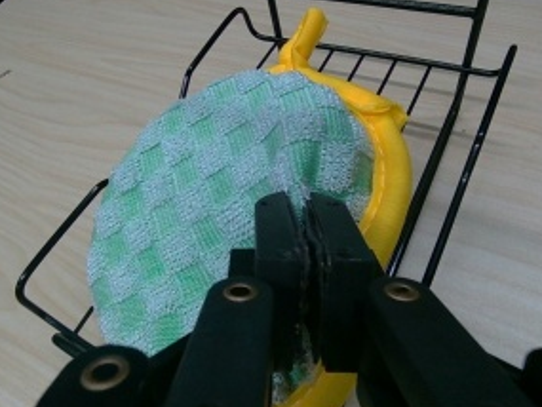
Estimate how far from the lens the spot at (392, 324) is. In metres, please. Tell me briefly.

That's 0.063 meters.

Please tell me the depth of the spot at (356, 202) as seen from the camera. In metres, please. Tell me briefly.

The spot at (356, 202) sits about 0.116 meters away.

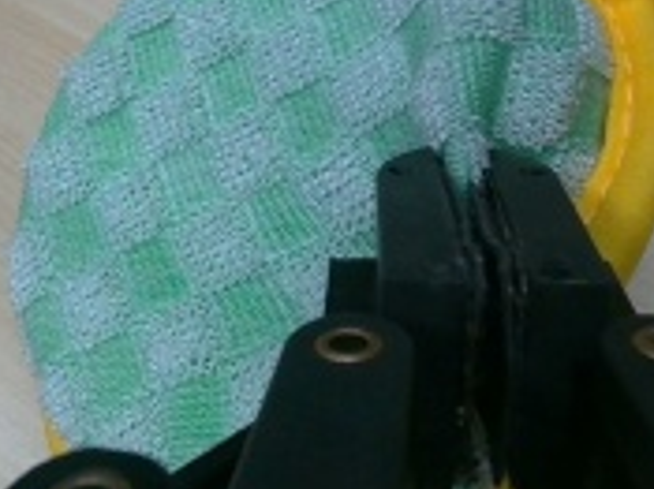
Estimate how far from the lens the spot at (188, 405) is. In metres, please. Tell me briefly.

That's 0.113 meters.

Please tell me the depth of the spot at (356, 352) as seen from the camera. In metres, please. Tell me briefly.

The spot at (356, 352) sits about 0.073 meters away.

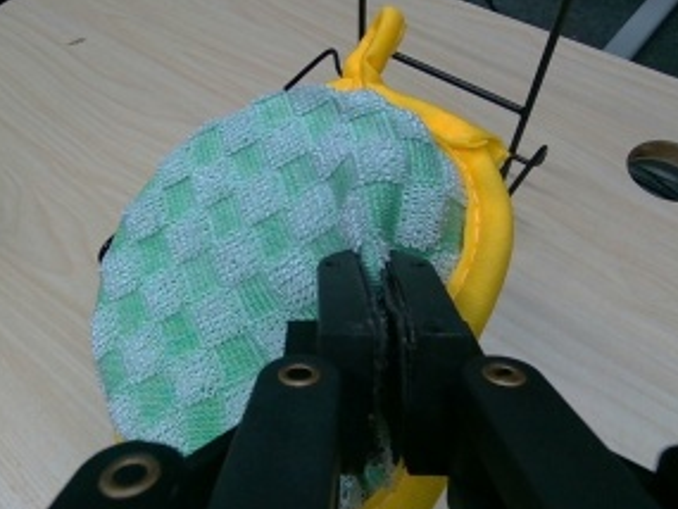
Estimate how far from the lens the spot at (117, 8) is. In metres, please. Tell me briefly.

That's 0.451 meters.

Please tell me the depth of the spot at (595, 212) as seen from the camera. In metres, please. Tell me briefly.

The spot at (595, 212) sits about 0.310 meters away.

